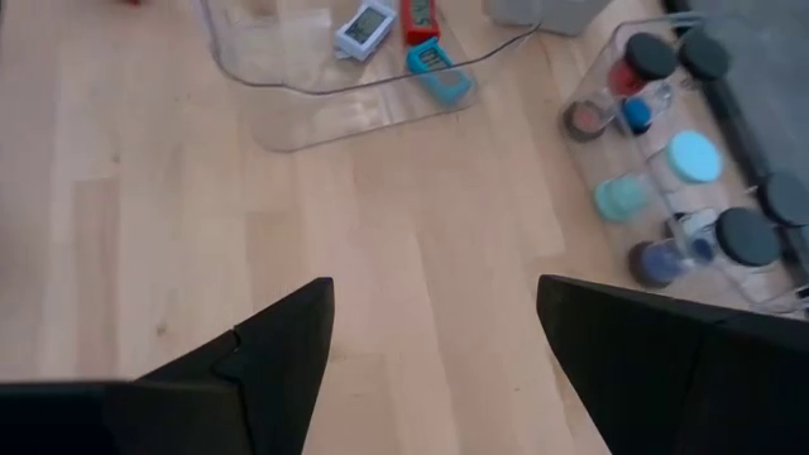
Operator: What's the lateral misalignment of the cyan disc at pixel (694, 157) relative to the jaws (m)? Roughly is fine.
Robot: Right: 0.22 m.
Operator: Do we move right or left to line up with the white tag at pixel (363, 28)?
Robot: Left.
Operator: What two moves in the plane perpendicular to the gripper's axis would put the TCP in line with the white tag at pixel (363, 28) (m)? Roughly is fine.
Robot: Left: 0.05 m, up: 0.10 m.
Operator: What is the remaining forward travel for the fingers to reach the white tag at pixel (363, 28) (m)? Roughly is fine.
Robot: About 0.35 m.
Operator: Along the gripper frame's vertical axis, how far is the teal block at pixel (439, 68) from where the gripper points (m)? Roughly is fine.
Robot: Up: 0.06 m.
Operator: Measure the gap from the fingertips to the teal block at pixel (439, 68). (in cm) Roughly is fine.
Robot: About 35 cm.
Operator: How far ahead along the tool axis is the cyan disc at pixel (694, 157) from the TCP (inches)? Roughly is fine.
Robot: About 9 in.
